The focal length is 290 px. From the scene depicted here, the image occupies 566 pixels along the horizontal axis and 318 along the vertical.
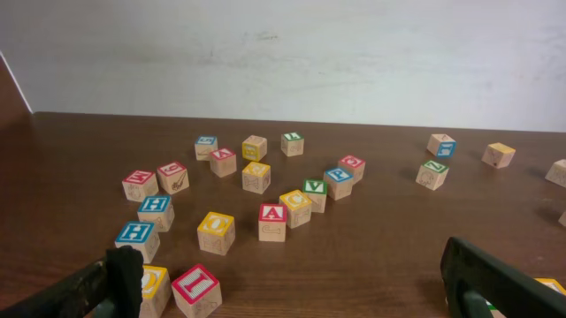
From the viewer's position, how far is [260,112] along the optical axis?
0.618 meters

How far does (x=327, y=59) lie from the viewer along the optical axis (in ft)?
1.831

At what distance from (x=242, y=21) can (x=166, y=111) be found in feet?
0.825

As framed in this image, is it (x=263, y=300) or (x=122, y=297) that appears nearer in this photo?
(x=122, y=297)

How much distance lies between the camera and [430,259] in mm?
310

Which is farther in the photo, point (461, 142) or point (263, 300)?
point (461, 142)

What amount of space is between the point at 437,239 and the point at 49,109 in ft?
2.555

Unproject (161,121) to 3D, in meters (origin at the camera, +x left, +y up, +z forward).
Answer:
(0.256, 0.079, 0.600)

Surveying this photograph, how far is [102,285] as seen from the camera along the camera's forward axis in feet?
0.244

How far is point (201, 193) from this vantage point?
396mm

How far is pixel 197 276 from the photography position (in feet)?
0.810

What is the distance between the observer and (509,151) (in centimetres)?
47.2

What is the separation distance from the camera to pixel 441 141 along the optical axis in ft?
1.626

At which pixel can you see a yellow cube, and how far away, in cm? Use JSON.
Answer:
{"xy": [152, 284], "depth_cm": 23.8}

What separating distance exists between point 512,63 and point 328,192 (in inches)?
18.69

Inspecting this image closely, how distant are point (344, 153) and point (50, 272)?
42.5 centimetres

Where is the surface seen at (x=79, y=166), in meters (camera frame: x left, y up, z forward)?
(0.318, -0.011, 0.442)

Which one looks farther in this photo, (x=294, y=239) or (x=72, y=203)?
(x=72, y=203)
